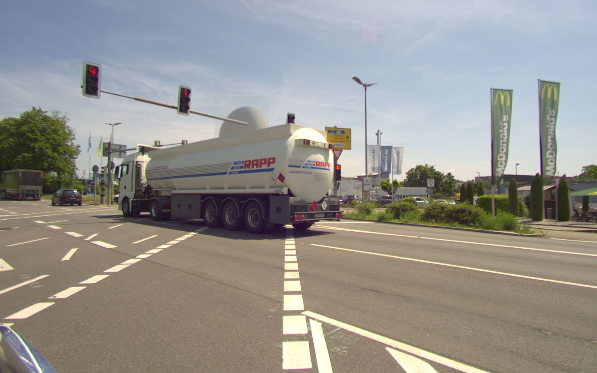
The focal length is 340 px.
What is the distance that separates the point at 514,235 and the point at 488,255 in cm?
532

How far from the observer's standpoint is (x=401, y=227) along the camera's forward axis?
1643 cm

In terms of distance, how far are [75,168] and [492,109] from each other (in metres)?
75.0

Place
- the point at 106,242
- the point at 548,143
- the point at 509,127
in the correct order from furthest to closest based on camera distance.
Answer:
the point at 509,127 > the point at 548,143 > the point at 106,242

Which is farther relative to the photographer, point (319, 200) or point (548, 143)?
point (548, 143)

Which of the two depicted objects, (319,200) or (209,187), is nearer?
(319,200)

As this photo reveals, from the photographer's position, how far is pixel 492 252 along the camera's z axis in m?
8.83

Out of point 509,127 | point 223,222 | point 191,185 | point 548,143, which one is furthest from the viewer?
point 509,127

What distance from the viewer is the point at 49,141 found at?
67.5 meters

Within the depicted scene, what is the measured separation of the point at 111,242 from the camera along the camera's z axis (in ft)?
33.9

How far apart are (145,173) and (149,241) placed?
8692 mm

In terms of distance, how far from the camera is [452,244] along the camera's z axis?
10.4 m

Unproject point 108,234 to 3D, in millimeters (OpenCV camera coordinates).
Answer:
(-6729, 1662, 12035)

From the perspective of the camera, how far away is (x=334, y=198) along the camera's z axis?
10486 millimetres

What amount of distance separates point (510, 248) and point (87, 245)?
12128mm

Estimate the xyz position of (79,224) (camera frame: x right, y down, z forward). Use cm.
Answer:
(-1017, 174, 1581)

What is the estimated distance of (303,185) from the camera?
9.74m

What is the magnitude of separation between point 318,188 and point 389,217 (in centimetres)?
931

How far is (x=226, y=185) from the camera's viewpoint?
12.3 meters

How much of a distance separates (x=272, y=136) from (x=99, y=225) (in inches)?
404

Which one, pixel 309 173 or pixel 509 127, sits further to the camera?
pixel 509 127

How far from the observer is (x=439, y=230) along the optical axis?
14.5 meters

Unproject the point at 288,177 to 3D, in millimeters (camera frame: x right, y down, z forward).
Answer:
(-301, -258, 10057)
